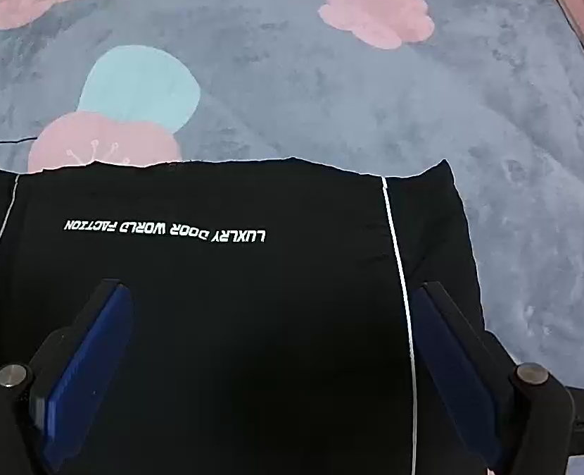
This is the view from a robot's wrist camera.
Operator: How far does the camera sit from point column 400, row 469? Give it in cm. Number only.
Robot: 27.9
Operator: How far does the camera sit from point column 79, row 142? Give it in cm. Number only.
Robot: 40.2
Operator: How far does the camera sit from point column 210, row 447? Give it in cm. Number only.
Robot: 29.1
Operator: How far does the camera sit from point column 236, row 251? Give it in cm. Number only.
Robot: 35.3
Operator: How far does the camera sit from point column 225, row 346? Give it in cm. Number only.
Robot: 32.3
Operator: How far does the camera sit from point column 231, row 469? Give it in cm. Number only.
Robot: 28.4
